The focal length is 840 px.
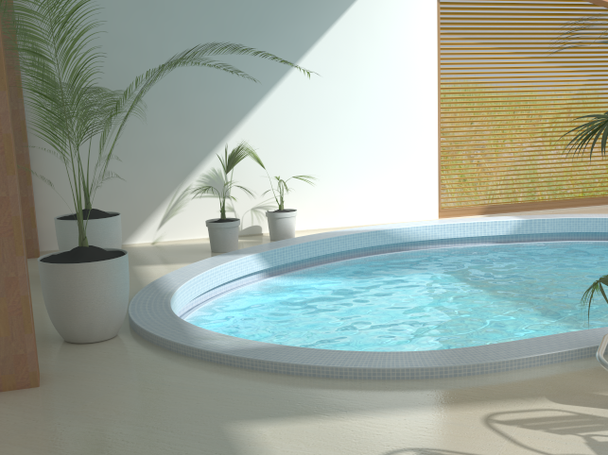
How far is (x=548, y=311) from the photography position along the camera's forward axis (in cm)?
777

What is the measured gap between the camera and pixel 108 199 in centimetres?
1064

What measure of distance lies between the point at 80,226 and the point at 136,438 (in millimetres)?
2374

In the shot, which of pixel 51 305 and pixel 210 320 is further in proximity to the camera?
pixel 210 320

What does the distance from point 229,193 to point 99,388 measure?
19.3 feet

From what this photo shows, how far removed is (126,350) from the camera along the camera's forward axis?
6.18 metres

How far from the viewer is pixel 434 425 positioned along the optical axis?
14.8 feet

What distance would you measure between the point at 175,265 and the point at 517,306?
3.76 metres

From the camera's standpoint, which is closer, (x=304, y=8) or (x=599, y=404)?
(x=599, y=404)

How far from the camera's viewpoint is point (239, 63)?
10.9 meters

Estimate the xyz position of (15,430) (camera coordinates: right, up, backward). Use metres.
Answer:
(-1.61, -1.14, -4.73)

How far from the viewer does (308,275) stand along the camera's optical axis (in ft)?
32.2

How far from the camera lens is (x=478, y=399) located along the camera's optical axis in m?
4.86

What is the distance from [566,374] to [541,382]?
24cm

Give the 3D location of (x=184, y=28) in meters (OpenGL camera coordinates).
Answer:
(-1.46, 2.46, -10.64)

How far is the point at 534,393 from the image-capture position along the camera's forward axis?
492 cm

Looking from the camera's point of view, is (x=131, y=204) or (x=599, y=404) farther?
(x=131, y=204)

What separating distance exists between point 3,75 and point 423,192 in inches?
298

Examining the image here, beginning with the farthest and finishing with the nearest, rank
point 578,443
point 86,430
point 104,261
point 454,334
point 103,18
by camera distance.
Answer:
point 103,18, point 454,334, point 104,261, point 86,430, point 578,443

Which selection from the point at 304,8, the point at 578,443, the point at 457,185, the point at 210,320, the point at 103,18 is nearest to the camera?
the point at 578,443

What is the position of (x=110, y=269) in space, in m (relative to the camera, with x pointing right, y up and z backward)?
(-1.43, -0.32, -6.30)

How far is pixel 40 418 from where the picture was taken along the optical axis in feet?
16.1

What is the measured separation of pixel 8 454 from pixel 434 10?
8911 mm
